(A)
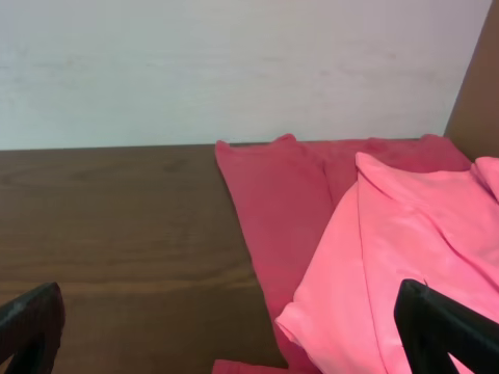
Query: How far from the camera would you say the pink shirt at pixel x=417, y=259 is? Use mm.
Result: around 356 millimeters
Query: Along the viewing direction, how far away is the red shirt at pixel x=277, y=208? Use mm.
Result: around 428 millimeters
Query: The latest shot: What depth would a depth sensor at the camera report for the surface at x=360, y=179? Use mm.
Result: around 490 millimeters
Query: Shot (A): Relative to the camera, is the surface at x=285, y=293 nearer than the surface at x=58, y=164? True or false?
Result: true
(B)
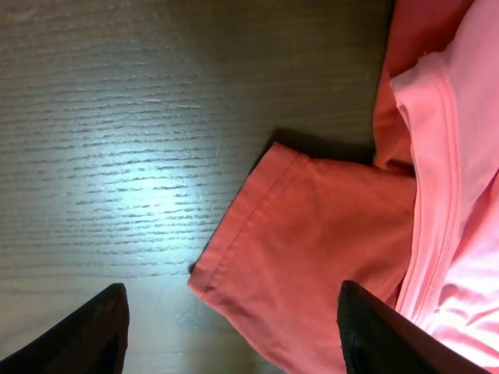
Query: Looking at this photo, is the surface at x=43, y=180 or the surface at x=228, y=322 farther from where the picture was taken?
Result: the surface at x=228, y=322
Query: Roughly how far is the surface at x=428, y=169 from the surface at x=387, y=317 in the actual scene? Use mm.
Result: around 124 millimeters
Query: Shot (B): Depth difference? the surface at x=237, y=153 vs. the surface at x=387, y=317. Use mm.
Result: around 98 millimeters
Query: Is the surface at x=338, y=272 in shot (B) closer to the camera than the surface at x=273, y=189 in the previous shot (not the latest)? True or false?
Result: true
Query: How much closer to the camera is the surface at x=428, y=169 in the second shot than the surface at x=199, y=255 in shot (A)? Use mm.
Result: 182 millimeters
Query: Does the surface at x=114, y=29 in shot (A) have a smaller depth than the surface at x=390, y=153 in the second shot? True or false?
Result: false
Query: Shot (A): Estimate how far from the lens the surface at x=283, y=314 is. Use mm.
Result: around 287 millimeters
